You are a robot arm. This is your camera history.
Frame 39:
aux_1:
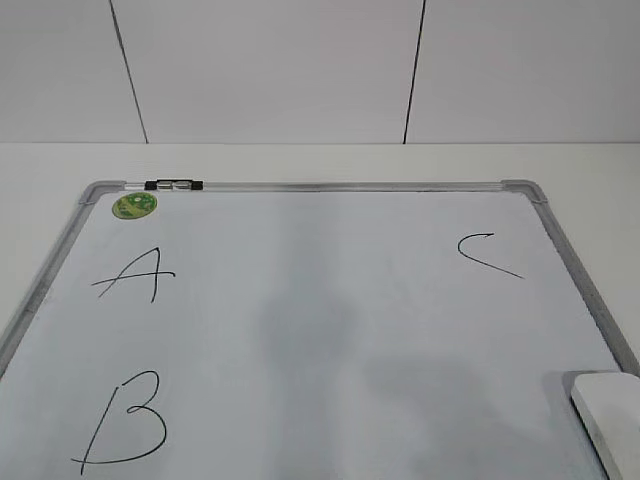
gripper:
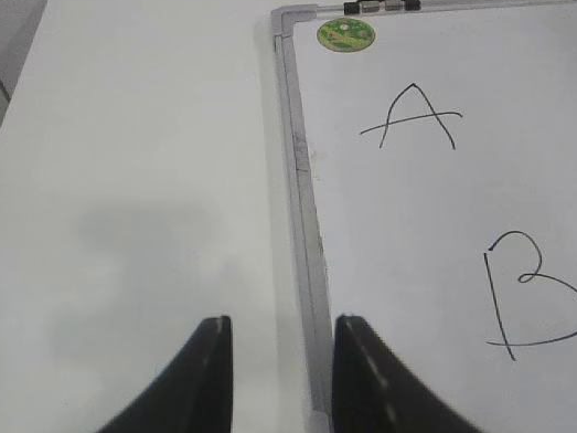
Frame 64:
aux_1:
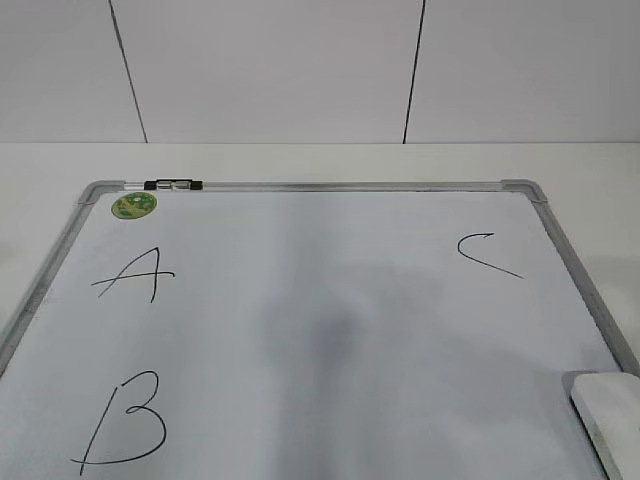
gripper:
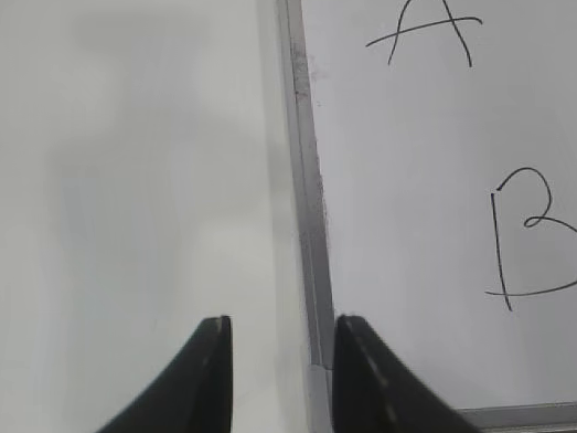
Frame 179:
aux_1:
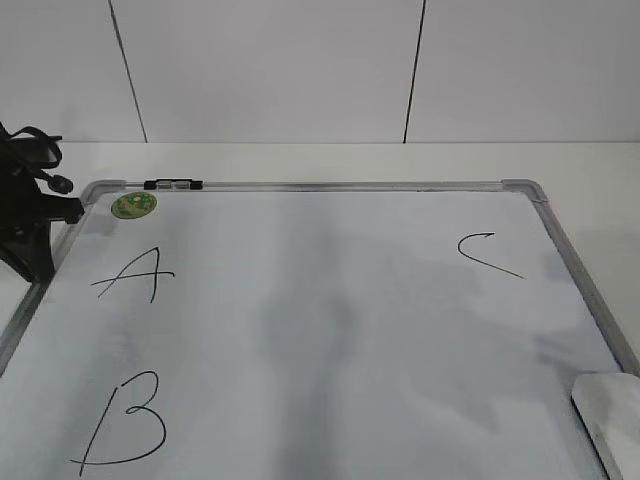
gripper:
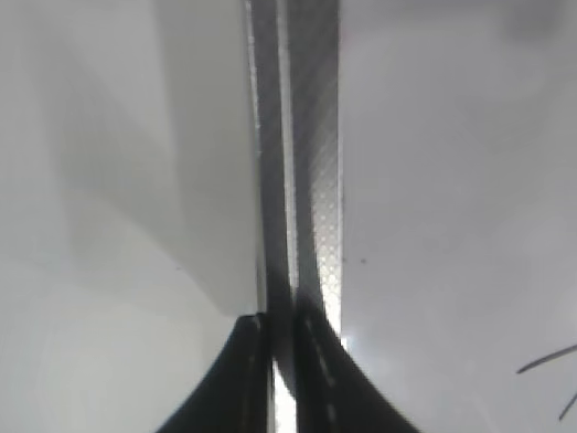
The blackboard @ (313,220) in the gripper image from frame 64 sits 38.7 cm from the camera.
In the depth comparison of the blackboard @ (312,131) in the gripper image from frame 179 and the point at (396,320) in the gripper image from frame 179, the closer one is the blackboard @ (312,131) in the gripper image from frame 179.
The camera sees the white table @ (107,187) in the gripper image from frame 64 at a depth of 39.7 cm.
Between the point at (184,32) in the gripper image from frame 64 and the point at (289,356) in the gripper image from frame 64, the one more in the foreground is the point at (289,356) in the gripper image from frame 64.
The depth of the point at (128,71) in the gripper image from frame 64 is 42.5 cm.
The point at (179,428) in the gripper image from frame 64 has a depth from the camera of 7.5 cm.
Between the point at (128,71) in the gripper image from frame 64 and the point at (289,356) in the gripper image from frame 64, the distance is 25.1 cm.
